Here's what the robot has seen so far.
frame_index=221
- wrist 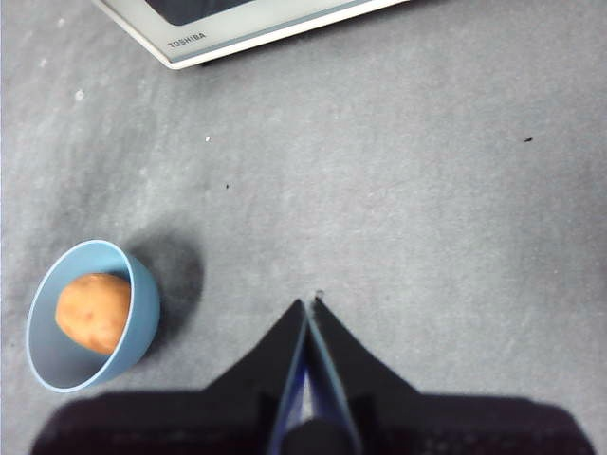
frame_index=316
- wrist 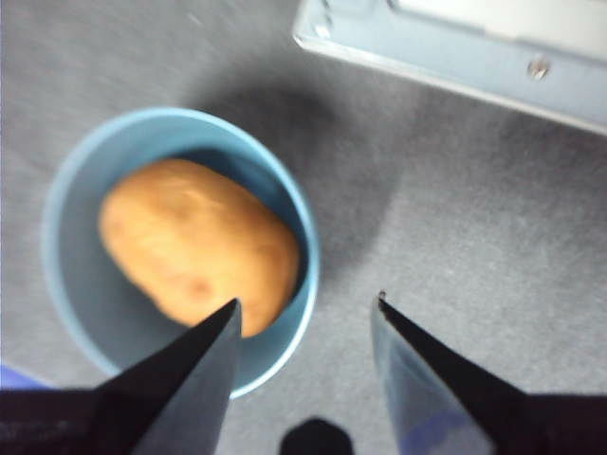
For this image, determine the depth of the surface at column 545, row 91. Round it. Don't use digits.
Six inches

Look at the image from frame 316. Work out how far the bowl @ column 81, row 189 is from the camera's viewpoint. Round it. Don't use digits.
Seven inches

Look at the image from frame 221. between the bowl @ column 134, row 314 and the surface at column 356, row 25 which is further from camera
The surface at column 356, row 25

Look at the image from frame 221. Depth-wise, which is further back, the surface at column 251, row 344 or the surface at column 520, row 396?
The surface at column 251, row 344

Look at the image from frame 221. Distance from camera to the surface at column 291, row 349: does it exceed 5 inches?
No

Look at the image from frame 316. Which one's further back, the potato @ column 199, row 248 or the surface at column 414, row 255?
The surface at column 414, row 255

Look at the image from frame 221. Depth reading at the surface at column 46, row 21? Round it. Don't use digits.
Twenty-five inches

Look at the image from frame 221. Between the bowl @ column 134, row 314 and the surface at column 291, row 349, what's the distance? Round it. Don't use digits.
Ten inches

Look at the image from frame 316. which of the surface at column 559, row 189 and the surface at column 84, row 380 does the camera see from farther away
The surface at column 84, row 380

